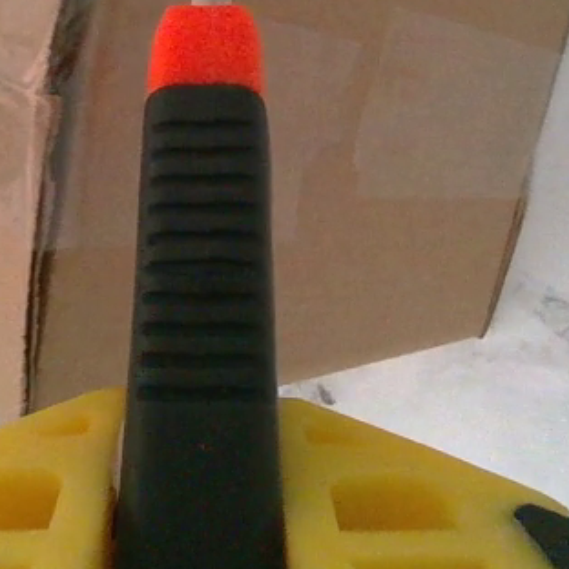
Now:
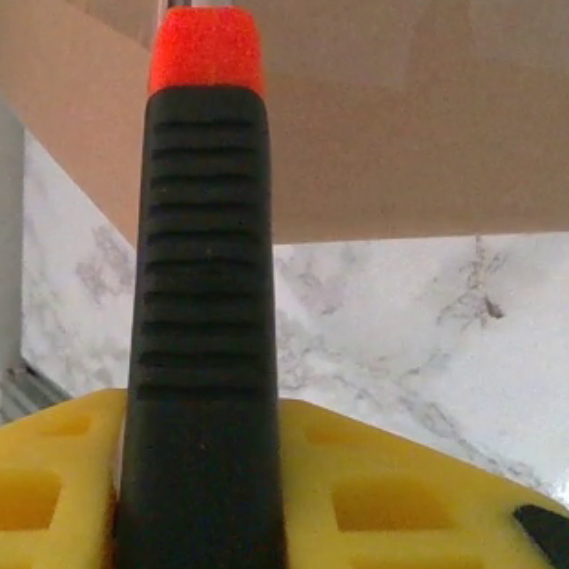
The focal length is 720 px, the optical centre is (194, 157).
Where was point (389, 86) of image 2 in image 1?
hidden
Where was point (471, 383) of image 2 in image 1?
hidden
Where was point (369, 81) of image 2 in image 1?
hidden
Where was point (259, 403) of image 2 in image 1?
on the gripper
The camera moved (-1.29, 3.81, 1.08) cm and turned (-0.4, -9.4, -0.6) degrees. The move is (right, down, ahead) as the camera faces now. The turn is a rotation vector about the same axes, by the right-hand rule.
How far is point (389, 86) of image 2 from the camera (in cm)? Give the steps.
Same point in image 1: hidden, so can't triangulate
Depth ~ 15.7 cm
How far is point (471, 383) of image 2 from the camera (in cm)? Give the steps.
Same point in image 1: hidden, so can't triangulate
Depth ~ 27.1 cm
